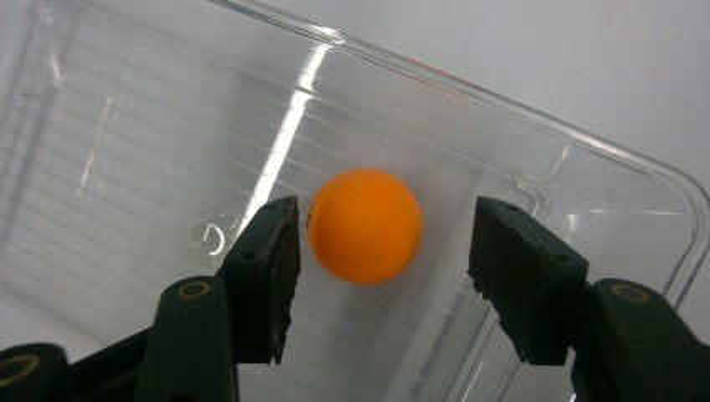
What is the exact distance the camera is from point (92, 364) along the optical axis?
0.060 meters

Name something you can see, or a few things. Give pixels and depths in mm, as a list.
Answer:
- orange ball (364, 226): 122 mm

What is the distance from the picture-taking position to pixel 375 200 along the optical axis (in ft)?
0.360

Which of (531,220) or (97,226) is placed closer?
(531,220)

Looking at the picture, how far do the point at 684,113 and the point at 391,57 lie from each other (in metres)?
0.114

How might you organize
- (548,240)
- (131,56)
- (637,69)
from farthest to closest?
(131,56), (637,69), (548,240)

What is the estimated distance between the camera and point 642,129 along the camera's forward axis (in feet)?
0.460

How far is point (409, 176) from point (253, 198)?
0.230ft

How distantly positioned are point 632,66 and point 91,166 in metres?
0.241

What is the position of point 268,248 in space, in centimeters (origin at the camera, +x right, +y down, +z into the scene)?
(-1.8, 1.0, 7.7)

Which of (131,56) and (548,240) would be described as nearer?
(548,240)

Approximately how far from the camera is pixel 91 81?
0.173 metres

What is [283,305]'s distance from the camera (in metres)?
0.086

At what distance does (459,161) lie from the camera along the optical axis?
0.151 meters

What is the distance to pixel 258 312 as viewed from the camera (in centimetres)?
7.3

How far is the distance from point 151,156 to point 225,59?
0.189ft

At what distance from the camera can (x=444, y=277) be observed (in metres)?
0.154

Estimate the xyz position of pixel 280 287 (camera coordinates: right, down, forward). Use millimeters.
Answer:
(-17, 20, 83)
